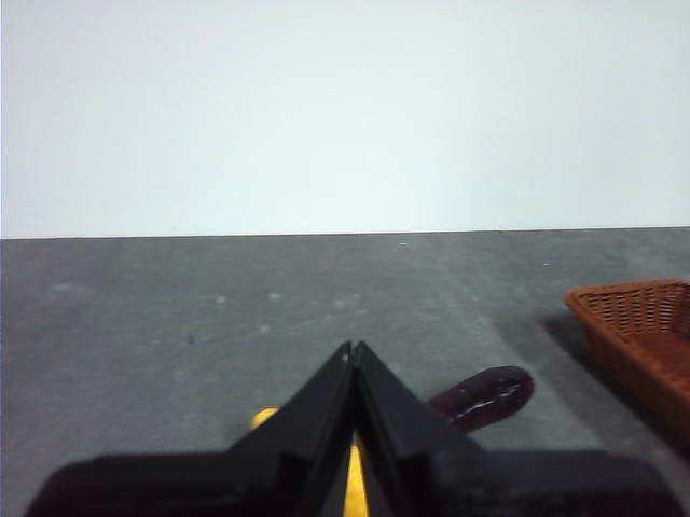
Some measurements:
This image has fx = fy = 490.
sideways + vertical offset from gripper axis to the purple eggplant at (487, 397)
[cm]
11.6 centimeters to the right / 18.8 centimeters down
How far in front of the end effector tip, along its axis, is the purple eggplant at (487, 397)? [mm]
239 millimeters
